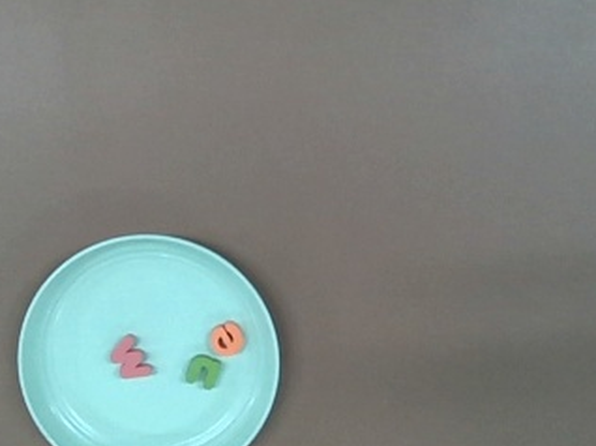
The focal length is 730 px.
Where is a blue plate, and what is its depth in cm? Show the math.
Pixel: (156, 430)
Opposite edges: (19, 360), (278, 360)
Apparent size = 278 - 19 = 259 px
True size: about 19.7 cm
Depth = focal length * true size / apparent size = 730 * 19.7 / 259 = 55.5 cm
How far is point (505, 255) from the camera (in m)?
0.552
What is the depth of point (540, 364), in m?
0.562
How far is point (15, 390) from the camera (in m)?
0.582
